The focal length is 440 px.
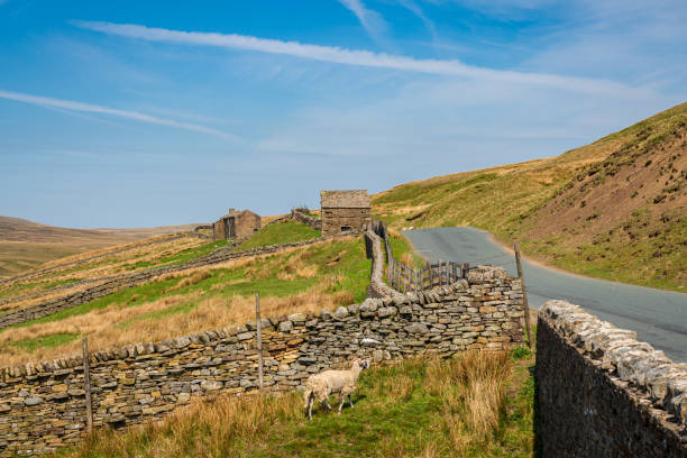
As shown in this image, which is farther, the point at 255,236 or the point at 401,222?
the point at 401,222

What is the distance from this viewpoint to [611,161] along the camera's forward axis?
4088 centimetres

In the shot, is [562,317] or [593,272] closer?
[562,317]

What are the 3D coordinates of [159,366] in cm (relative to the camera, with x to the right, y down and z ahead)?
(-514, 385, 1228)

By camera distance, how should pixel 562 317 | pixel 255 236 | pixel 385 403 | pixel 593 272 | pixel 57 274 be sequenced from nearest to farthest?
pixel 562 317 → pixel 385 403 → pixel 593 272 → pixel 255 236 → pixel 57 274

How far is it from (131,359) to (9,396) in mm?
3450

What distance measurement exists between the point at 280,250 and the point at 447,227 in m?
21.7

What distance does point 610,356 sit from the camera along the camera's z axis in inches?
169

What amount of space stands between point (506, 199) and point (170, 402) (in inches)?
2016

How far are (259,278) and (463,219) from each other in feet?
107

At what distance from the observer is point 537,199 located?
4997 cm

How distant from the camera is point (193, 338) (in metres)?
12.4

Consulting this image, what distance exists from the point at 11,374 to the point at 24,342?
12.8 m

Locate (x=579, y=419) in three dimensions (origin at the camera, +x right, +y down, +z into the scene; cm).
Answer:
(266, 214, 494)

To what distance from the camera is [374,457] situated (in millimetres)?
7672

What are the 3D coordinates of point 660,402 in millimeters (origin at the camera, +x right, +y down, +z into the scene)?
(2274, 1244, 3145)

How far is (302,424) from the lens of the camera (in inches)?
362

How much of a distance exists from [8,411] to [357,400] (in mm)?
9829

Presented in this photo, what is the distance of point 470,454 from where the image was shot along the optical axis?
7.29 m

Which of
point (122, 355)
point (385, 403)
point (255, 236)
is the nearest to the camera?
point (385, 403)

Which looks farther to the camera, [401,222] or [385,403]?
[401,222]

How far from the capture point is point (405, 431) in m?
8.43

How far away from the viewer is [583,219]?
1248 inches
